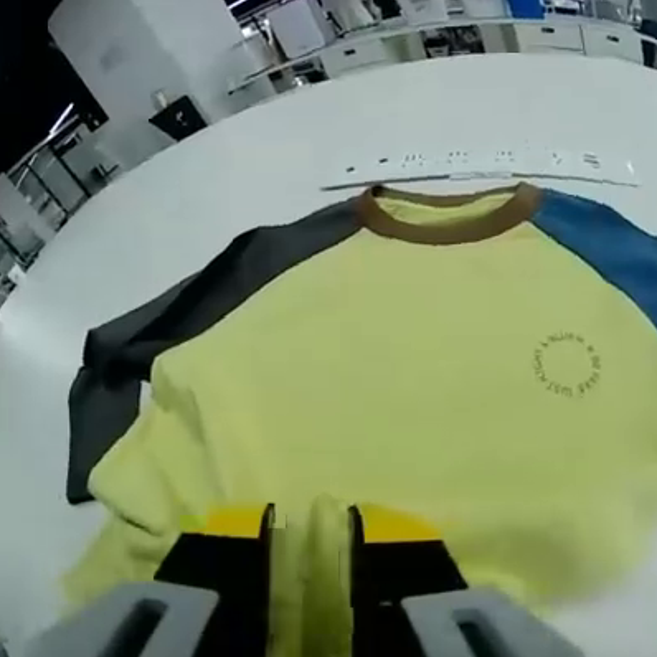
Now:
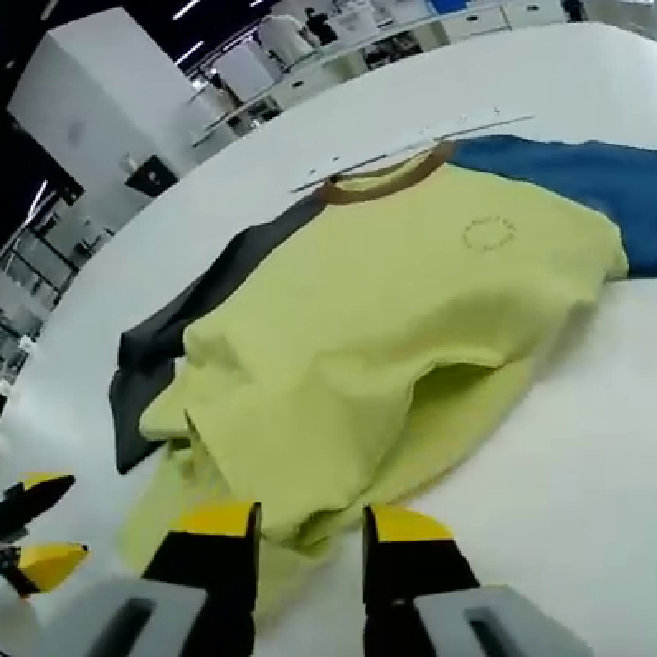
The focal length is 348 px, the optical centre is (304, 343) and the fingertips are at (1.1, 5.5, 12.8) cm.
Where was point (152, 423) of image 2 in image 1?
[100, 485]
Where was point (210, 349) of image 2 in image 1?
[178, 399]
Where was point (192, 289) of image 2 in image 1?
[178, 292]
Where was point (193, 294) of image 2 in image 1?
[179, 300]
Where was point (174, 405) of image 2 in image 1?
[128, 462]
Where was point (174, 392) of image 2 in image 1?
[132, 441]
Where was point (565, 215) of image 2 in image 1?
out of view
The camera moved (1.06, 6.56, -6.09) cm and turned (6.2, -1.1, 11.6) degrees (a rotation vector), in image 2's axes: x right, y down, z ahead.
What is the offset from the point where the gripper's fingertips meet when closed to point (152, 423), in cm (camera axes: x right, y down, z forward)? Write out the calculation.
Match in image 1: (100, 485)
Lens distortion: too large to triangulate
Depth by eye ~ 22.3 cm
Right of the camera ~ -10.7 cm
Down from the camera ~ 5.6 cm
Offset = (right, down, depth) - fingertips = (-10.7, 5.6, 22.3) - (1.1, 5.5, 12.8) = (-11.8, 0.1, 9.5) cm
Between the fingers? no
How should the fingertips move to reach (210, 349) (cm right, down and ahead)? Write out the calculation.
Match in image 1: (178, 399)
Lens distortion: small
Without the rotation = (178, 399) rotated by (-6.2, 1.1, -11.6) degrees = (200, 462)
Parallax in y = 462 - 349 = 113 px
Pixels from centre = 462 - 343 = 119 px
Depth = (focal length * move down - pixels from centre * move ahead) / parallax = (348 * 6.56 - 119 * (-6.09)) / 113 = (2282.88 - (-724.71)) / 113 = 3007.59 / 113 = 26.6 cm
Right of the camera ~ -7.4 cm
Down from the camera ~ 0.4 cm
Offset = (right, down, depth) - fingertips = (-7.4, 0.4, 26.6) - (1.1, 5.5, 12.8) = (-8.5, -5.1, 13.8) cm
Between the fingers? no
